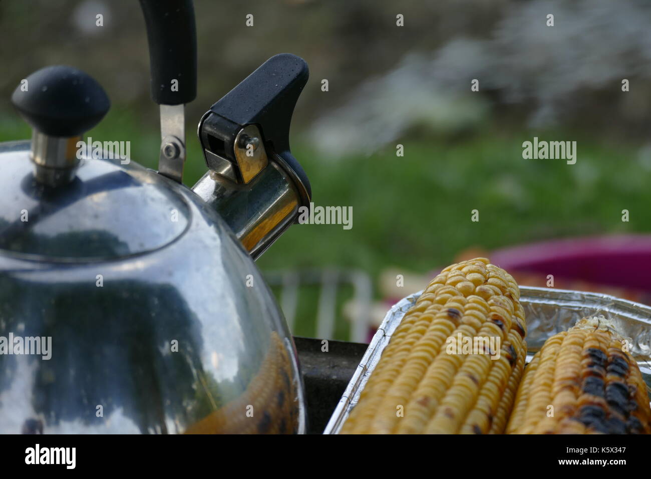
Q1. How far is the black kettle knob from where the picture was taken? Answer in inches. Just the number.
A1. 16.7

Q2. How big is the black kettle knob along its longest side? Answer in inches. Just the number.
A2. 1.4

Q3. To pick up the kettle spout seen at (255, 153), how wide is it across? Answer in inches. Just the number.
A3. 1.7

